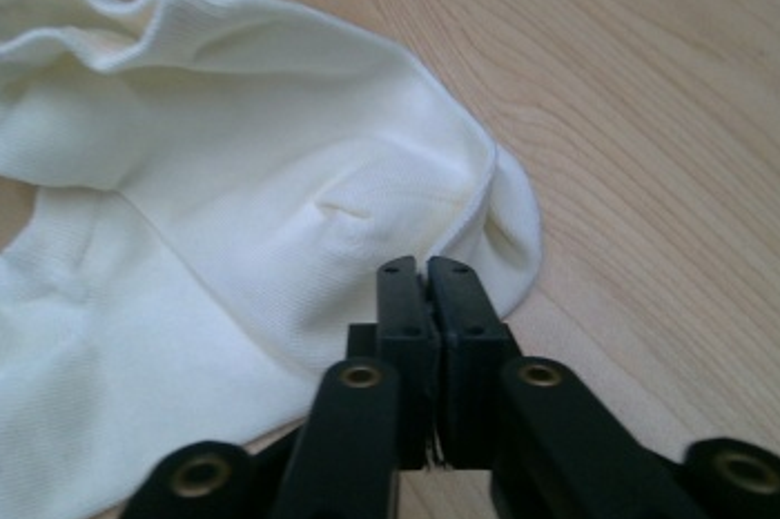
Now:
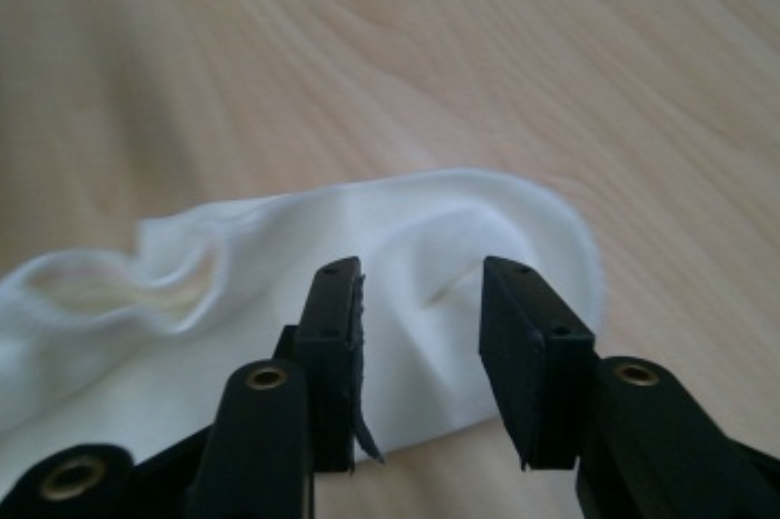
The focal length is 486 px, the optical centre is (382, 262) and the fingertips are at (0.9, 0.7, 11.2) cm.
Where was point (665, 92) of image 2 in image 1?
[633, 5]
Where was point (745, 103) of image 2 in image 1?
[724, 10]
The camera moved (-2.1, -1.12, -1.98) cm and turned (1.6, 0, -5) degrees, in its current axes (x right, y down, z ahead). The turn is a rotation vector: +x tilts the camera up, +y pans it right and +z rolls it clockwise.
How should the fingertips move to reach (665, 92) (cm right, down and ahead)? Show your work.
In image 1: (633, 5)
Lens distortion: small
Corrected for the turn = (633, 5) rotated by (-1.6, 0, 5) degrees = (650, 44)
Parallax in y = 44 - 92 = -48 px
Pixels from centre = 44 - 262 = -218 px
Depth = (focal length · move down - pixels from centre · move ahead) / parallax = (486 · (-1.12) - (-218) · (-1.98)) / (-48) = (-544.32 - 431.64) / (-48) = -975.96 / (-48) = 20.3 cm
Right of the camera = (x - centre x) · depth / focal length = (665 - 382) · 20.3 / 486 = 11.8 cm
Down from the camera = (y - centre y) · depth / focal length = (92 - 262) · 20.3 / 486 = -7.1 cm
From the fingertips = (right, down, depth) - fingertips = (11.8, -7.1, 20.3) - (0.9, 0.7, 11.2) = (10.9, -7.8, 9.1) cm
Is that point where the fingertips would close? no
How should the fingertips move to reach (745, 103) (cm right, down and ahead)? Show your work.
In image 1: (724, 10)
Lens distortion: small
Corrected for the turn = (724, 10) rotated by (-1.6, 0, 5) degrees = (739, 57)
Parallax in y = 57 - 103 = -46 px
Pixels from centre = 57 - 262 = -205 px
Depth = (focal length · move down - pixels from centre · move ahead) / parallax = (486 · (-1.12) - (-205) · (-1.98)) / (-46) = (-544.32 - 405.9) / (-46) = -950.22 / (-46) = 20.7 cm
Right of the camera = (x - centre x) · depth / focal length = (745 - 382) · 20.7 / 486 = 15.5 cm
Down from the camera = (y - centre y) · depth / focal length = (103 - 262) · 20.7 / 486 = -6.8 cm
From the fingertips = (right, down, depth) - fingertips = (15.5, -6.8, 20.7) - (0.9, 0.7, 11.2) = (14.6, -7.5, 9.5) cm
Is that point where the fingertips would close? no
